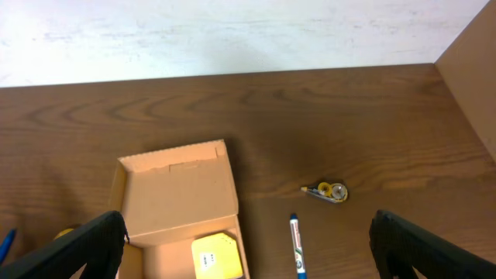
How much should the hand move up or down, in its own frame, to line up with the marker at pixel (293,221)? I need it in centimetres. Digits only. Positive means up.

-27.7

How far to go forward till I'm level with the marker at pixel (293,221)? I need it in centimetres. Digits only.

30.5

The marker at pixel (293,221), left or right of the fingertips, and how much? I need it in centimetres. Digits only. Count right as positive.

9.0

